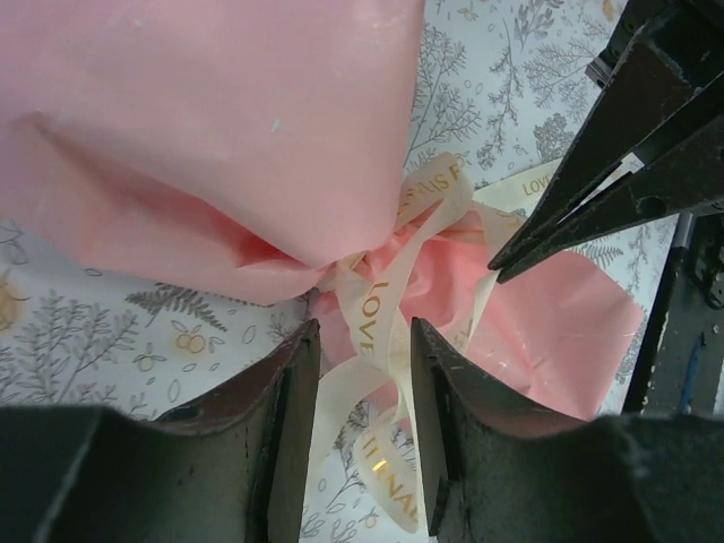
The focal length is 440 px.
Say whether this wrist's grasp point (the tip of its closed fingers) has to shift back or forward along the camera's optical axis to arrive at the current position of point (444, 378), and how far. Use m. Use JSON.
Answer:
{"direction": "back", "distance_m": 0.056}

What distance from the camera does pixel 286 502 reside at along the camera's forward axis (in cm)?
9.0

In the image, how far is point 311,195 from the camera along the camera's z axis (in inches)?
5.92

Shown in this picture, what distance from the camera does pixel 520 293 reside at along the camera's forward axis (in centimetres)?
25.3

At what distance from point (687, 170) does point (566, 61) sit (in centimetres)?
32.3

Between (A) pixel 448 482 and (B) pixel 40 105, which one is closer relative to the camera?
(A) pixel 448 482

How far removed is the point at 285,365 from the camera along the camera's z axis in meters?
0.101

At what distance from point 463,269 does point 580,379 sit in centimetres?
9.2

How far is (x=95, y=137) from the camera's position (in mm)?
122

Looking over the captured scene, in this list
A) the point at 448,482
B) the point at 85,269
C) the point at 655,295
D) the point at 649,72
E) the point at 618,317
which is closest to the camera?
the point at 448,482

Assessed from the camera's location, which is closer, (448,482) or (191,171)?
(448,482)

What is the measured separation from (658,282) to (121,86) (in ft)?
1.596

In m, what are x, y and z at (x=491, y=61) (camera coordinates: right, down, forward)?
(0.095, -0.164, 0.342)

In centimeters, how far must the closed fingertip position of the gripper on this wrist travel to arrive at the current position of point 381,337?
4.5

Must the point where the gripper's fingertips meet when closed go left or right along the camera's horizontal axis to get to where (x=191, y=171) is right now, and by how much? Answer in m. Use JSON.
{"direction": "left", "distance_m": 0.051}

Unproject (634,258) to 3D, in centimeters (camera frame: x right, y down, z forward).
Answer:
(25.2, -1.4, 41.7)

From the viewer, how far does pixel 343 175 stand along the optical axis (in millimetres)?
151

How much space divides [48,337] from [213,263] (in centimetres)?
8.8

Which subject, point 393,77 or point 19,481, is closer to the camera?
point 19,481

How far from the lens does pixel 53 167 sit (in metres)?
0.131

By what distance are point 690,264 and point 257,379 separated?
511mm

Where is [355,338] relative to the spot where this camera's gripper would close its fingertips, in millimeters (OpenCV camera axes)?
(-4, 10, 53)

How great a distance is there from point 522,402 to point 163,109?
4.61 inches

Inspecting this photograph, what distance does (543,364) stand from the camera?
256 mm

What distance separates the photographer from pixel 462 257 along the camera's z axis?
0.811 feet

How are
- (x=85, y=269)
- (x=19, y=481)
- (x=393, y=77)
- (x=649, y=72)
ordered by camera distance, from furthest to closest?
(x=85, y=269) → (x=393, y=77) → (x=649, y=72) → (x=19, y=481)

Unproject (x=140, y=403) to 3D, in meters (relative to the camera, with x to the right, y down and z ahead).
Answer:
(-0.108, 0.062, 0.209)
